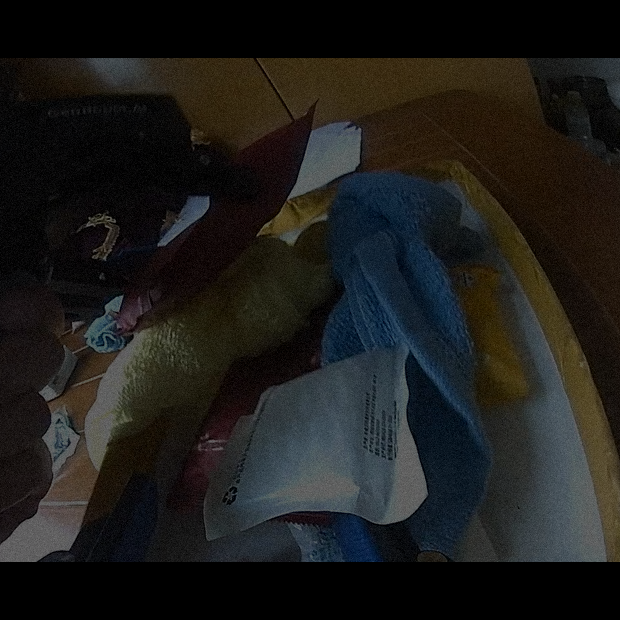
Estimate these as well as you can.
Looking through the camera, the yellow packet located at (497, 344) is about 0.15 m away.
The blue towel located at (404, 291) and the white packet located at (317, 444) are 0.06 m apart.
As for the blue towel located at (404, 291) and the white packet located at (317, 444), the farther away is the blue towel.
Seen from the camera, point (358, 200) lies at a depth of 0.19 m.
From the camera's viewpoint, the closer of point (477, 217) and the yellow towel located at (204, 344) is the yellow towel located at (204, 344).
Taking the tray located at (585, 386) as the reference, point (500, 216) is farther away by 0.08 m.
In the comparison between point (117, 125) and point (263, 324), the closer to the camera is point (117, 125).
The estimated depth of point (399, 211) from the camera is 0.18 m.
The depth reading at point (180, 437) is 0.18 m.
